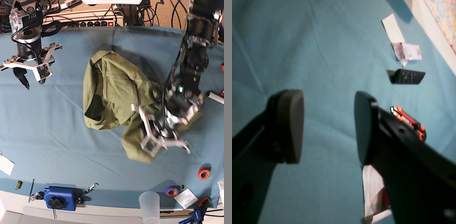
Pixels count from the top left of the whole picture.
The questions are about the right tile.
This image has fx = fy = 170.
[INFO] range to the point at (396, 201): 7.9 centimeters
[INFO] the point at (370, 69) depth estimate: 37.9 centimeters
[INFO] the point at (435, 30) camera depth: 70.9 centimeters
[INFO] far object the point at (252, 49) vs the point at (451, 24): the point at (451, 24)
